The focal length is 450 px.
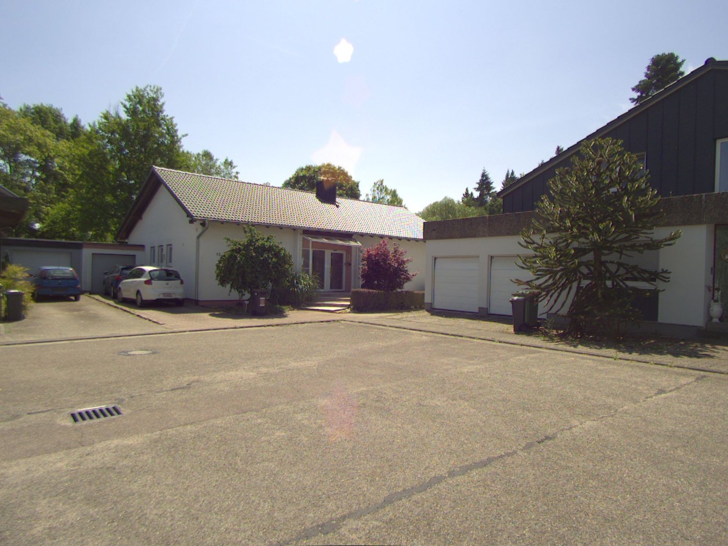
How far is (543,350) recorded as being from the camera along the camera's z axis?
9.76 meters

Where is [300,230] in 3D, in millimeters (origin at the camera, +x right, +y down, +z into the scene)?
(-3125, -1954, 21708)

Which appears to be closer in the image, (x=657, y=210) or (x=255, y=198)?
(x=657, y=210)

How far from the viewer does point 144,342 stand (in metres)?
9.92

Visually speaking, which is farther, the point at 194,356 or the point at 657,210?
the point at 657,210

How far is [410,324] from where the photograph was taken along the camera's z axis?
14.3m

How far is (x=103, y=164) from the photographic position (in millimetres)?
42128

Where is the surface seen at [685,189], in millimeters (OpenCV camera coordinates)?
(9403, -2366, 13334)

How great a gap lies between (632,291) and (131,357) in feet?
38.2

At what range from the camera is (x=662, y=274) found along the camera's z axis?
1233 centimetres

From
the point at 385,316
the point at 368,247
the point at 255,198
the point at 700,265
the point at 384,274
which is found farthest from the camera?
the point at 368,247

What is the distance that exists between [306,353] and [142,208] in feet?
68.0

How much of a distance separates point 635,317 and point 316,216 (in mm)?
16175

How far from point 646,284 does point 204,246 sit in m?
16.0

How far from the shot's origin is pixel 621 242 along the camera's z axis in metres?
12.9

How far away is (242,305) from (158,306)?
4.05m

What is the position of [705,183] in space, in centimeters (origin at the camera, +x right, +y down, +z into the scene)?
(978, -246, 1304)

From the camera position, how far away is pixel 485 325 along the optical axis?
13957 millimetres

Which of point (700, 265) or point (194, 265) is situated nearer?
point (700, 265)

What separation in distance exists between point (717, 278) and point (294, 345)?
36.8ft

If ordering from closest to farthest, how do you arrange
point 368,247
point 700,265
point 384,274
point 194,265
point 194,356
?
point 194,356
point 700,265
point 194,265
point 384,274
point 368,247

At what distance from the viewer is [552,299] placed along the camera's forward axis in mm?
12628

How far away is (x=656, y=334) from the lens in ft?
40.0
